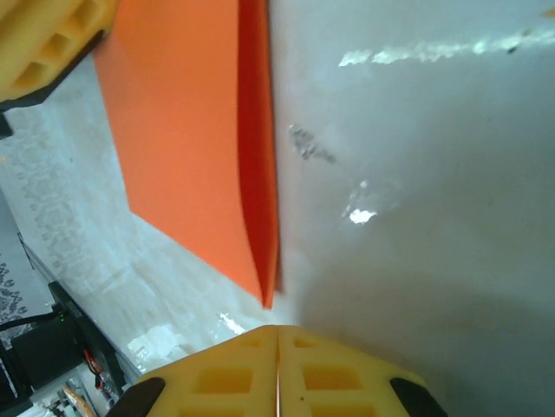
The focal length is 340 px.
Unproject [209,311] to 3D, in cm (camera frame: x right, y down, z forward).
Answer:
(-2.7, 3.9, 13.3)

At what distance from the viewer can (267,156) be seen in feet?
0.25

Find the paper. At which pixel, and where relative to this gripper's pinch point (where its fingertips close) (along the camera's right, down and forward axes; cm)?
[186,130], offset (-2.6, -5.8, 0.0)

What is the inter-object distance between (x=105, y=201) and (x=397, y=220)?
0.16 m

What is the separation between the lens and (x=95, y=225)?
205 millimetres

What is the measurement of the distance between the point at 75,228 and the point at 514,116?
27.6 centimetres

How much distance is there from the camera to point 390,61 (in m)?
0.05

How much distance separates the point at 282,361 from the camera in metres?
0.07

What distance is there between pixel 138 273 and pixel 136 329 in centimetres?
6.8

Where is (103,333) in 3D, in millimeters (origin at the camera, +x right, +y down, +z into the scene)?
(-167, 116, 324)

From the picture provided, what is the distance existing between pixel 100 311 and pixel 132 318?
0.310 ft

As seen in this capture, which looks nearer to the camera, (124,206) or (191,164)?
(191,164)

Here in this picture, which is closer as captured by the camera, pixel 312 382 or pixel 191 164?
pixel 312 382

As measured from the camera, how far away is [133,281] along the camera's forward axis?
19.2cm

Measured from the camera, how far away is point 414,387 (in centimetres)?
6.0

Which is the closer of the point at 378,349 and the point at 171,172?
the point at 378,349

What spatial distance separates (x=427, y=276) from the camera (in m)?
0.06

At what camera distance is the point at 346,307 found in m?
0.08
